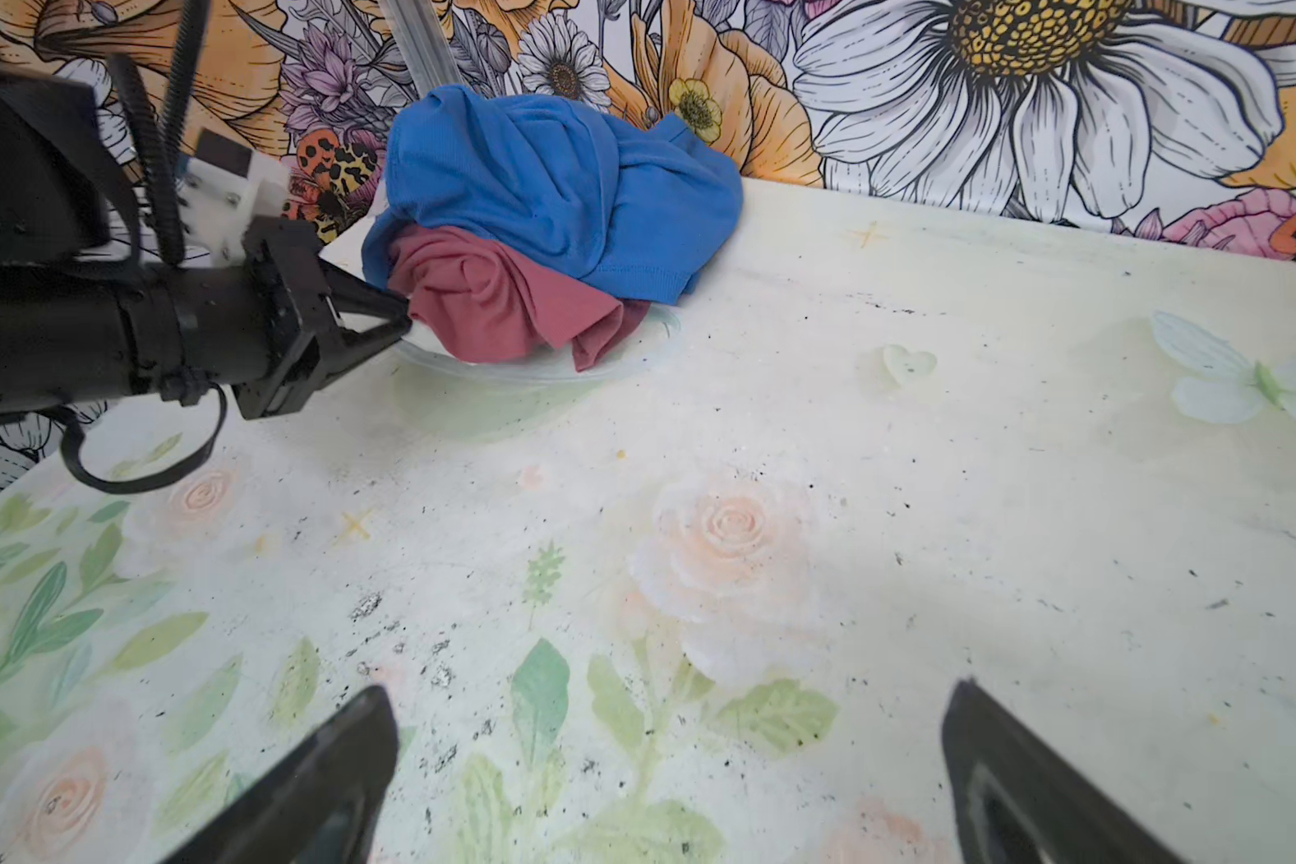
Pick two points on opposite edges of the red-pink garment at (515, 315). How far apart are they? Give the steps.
Physical size ≈ 16.7 cm
Opposite edges: (394, 266), (605, 351)
Size in the image = √((605 − 394)² + (351 − 266)²) = 227 px
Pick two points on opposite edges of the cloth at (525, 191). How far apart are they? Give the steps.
Physical size ≈ 27.5 cm
Opposite edges: (388, 183), (740, 205)
Size in the image = √((740 − 388)² + (205 − 183)²) = 353 px
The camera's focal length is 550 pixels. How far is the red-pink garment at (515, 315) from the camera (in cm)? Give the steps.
Distance = focal length × physical size / size in the image = 550 × 16.7 / 227 = 40.5 cm
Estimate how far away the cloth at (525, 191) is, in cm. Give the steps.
Distance = focal length × physical size / size in the image = 550 × 27.5 / 353 = 42.8 cm
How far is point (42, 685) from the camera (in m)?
0.324
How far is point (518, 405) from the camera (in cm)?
39.9
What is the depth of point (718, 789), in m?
0.238
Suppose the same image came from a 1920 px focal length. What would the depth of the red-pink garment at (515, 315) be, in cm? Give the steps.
Distance = focal length × physical size / size in the image = 1920 × 16.7 / 227 = 141.3 cm
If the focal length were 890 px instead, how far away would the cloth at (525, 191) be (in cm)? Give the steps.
Distance = focal length × physical size / size in the image = 890 × 27.5 / 353 = 69.3 cm
